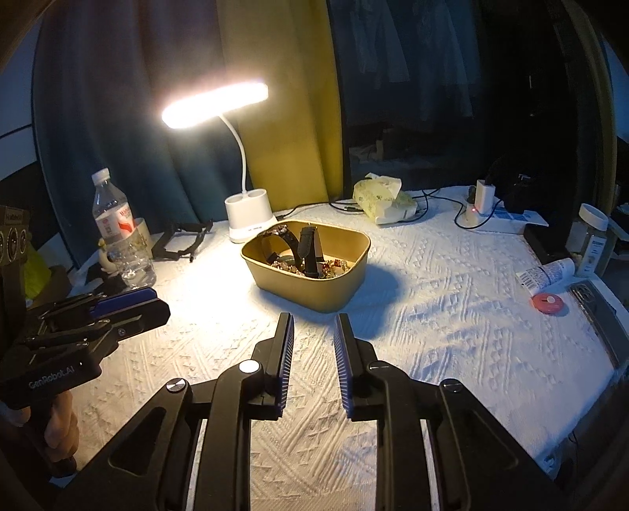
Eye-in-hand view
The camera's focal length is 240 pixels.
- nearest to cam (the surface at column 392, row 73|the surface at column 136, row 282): surface at column 136, row 282
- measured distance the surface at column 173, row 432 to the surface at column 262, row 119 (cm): 51
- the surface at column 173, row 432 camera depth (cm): 4
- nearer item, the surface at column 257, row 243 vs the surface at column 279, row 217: surface at column 257, row 243
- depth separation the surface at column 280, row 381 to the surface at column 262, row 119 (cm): 35
